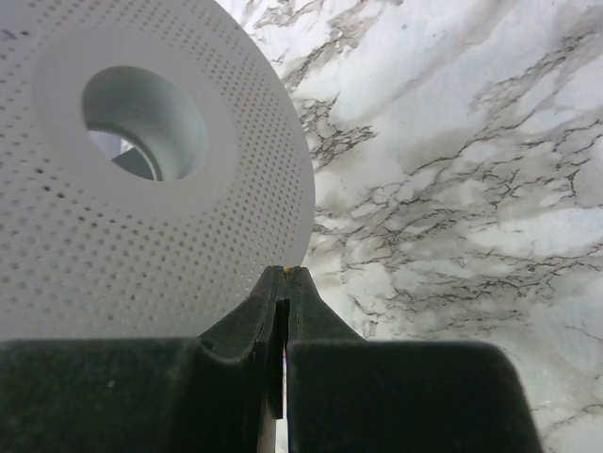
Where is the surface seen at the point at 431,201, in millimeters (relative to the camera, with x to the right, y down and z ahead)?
(90, -19, 261)

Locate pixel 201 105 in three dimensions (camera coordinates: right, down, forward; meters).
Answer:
(-0.045, -0.054, 0.162)

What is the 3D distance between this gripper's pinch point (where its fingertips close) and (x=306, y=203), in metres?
0.048

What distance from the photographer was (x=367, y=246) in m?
0.296

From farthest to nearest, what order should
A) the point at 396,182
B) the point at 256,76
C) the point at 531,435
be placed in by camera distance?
the point at 396,182, the point at 256,76, the point at 531,435

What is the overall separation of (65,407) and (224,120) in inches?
5.96

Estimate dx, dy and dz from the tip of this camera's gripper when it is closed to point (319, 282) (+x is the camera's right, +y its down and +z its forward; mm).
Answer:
(20, 28, 181)

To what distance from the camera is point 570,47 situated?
206 mm

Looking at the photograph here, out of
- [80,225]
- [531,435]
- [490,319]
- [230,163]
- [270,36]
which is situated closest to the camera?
[531,435]

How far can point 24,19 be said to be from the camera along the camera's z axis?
12.8 centimetres

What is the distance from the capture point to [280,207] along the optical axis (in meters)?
0.174

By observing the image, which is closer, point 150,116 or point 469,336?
point 150,116

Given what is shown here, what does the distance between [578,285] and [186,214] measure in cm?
20.7

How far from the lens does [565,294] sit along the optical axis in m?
0.204

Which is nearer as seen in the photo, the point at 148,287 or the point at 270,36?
the point at 148,287

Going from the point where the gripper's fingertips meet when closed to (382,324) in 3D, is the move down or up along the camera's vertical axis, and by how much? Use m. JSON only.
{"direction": "down", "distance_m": 0.054}

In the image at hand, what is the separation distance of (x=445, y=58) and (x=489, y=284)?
15.7 cm

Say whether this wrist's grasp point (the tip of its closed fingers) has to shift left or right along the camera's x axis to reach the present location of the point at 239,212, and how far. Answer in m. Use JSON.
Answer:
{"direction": "left", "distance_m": 0.022}

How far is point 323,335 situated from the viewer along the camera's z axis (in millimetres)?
80

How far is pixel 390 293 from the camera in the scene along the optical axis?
28.1 cm

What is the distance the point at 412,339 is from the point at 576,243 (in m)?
0.121

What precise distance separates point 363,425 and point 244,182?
0.144 metres

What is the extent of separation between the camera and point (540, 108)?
21.5 centimetres

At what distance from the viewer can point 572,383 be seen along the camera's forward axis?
200 millimetres

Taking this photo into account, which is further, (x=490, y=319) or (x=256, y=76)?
(x=490, y=319)

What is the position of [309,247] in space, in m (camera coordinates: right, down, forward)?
(0.005, 0.018, 0.341)

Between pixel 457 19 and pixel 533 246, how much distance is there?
0.161m
